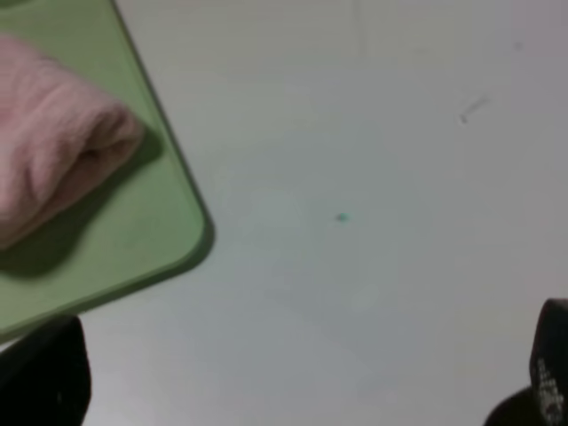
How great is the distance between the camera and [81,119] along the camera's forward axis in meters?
0.398

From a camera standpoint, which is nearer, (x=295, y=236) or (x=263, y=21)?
(x=295, y=236)

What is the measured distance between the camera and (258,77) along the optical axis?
0.498m

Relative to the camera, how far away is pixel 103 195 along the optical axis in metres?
0.433

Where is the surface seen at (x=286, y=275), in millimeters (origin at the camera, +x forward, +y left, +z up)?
(392, 2, -43)

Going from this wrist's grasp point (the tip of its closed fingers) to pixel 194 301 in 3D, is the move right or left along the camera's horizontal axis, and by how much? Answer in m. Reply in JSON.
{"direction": "left", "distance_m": 0.070}

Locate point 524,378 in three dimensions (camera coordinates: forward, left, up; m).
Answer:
(0.099, -0.043, -0.029)

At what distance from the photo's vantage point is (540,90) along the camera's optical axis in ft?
1.559

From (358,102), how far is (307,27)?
10.9 centimetres

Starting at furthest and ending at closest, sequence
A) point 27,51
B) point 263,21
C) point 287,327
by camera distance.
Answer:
point 263,21 → point 27,51 → point 287,327

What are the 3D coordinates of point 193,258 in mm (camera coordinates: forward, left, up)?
(402, 71, -31)

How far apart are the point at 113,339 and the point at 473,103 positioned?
0.430 metres

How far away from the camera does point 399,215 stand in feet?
1.361

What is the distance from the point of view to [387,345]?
0.363 metres

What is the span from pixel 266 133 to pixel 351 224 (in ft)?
0.376

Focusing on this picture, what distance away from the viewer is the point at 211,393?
0.351 m

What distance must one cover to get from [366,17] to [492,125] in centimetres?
17.1

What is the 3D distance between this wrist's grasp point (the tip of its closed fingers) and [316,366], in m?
0.244

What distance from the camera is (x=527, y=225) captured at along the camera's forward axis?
0.406m

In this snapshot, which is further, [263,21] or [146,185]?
[263,21]

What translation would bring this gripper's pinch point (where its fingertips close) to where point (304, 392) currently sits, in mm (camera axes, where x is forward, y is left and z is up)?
(225, -7, -83)

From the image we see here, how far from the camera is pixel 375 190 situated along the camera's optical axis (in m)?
0.427

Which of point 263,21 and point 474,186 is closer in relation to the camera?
point 474,186

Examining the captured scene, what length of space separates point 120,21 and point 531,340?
1.765 feet

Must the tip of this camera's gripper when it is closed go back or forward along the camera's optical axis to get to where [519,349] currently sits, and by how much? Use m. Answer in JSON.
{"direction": "back", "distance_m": 0.023}

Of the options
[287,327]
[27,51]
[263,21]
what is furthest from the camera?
[263,21]

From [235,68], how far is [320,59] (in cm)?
8.0
